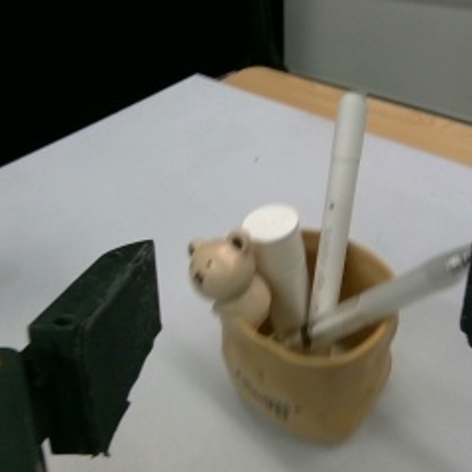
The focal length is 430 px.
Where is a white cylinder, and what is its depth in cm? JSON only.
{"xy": [272, 221], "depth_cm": 18.0}
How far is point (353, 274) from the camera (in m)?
0.201
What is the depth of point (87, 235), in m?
0.350
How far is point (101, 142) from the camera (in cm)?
46.5
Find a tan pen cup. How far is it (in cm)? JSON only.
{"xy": [309, 390], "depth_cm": 16.7}
